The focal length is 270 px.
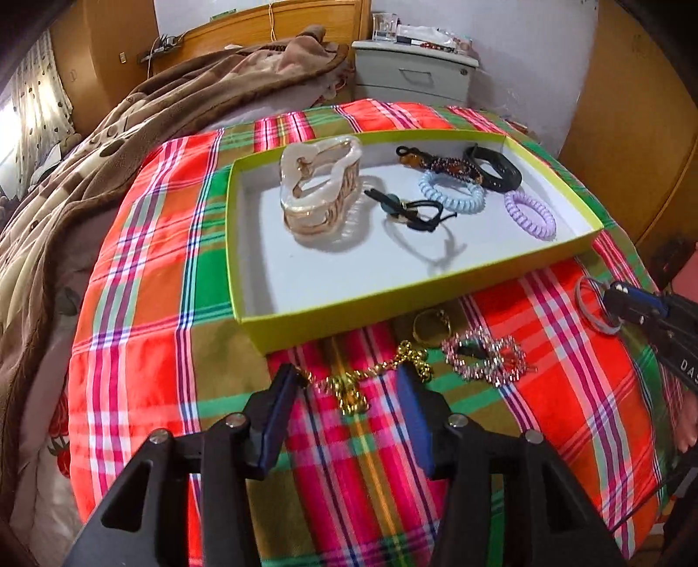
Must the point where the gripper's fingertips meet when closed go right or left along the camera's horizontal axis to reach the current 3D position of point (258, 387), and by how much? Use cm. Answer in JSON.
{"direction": "left", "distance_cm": 4.2}

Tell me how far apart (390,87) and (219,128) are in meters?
0.62

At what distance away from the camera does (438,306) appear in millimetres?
143

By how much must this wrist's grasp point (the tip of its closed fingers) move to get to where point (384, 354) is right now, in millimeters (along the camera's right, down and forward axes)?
(20, -7, 1)

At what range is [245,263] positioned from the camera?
147 mm

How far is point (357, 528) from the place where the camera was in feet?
0.28

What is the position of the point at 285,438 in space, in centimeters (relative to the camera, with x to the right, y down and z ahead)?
(-2.8, 6.4, 10.9)

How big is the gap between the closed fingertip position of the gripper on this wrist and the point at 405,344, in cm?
3.3

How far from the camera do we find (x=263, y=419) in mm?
79

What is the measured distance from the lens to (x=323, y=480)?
3.91 inches

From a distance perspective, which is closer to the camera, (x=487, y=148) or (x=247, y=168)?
(x=247, y=168)

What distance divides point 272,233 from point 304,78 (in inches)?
22.44

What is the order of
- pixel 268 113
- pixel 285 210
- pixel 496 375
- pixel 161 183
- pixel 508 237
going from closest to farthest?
pixel 496 375 → pixel 285 210 → pixel 508 237 → pixel 161 183 → pixel 268 113

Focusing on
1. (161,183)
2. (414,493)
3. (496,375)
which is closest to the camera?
(414,493)

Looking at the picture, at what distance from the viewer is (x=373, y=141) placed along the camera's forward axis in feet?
0.66

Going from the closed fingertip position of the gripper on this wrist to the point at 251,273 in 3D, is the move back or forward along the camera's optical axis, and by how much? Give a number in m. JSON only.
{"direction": "forward", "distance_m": 0.020}

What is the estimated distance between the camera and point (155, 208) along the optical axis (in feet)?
0.66

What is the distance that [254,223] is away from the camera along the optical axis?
178 mm

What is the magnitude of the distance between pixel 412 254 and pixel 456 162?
11.4 centimetres

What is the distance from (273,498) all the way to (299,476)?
1.7 centimetres

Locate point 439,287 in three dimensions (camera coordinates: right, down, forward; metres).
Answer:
(0.044, -0.006, 0.121)

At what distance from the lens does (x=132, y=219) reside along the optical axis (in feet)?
0.63

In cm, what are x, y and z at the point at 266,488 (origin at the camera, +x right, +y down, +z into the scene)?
(-3.5, 8.5, 9.5)

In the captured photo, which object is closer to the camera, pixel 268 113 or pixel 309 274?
pixel 309 274

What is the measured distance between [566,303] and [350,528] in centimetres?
19.3

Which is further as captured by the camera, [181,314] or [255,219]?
[255,219]

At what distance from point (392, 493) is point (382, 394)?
48mm
